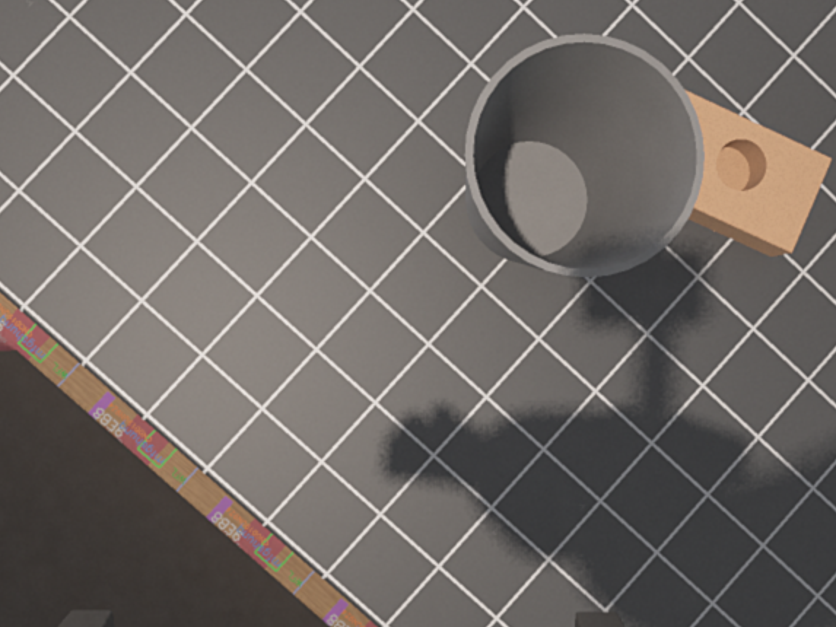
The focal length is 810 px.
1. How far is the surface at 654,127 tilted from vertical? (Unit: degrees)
8°
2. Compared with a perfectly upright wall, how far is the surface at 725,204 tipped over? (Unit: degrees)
90°
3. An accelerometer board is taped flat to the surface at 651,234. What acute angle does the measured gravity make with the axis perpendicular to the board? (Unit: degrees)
82°
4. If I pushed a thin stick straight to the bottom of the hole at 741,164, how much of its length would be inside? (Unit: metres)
0.018m
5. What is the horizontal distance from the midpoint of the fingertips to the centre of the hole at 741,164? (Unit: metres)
0.227m
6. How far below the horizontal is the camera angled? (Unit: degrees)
86°
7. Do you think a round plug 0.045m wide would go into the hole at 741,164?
no
